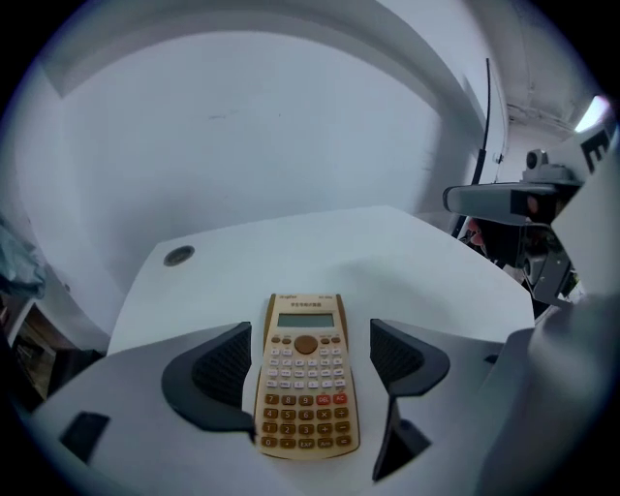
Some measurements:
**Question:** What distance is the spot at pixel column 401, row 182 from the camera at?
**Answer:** around 56.4 inches

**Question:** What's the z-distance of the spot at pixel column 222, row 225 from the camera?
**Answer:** around 37.3 inches

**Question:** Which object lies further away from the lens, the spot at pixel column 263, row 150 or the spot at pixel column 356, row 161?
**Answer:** the spot at pixel column 356, row 161

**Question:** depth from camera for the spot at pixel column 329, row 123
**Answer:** around 35.4 inches

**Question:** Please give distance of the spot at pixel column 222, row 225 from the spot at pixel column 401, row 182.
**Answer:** around 71.8 inches

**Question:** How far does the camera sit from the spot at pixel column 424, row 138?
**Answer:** around 49.9 inches

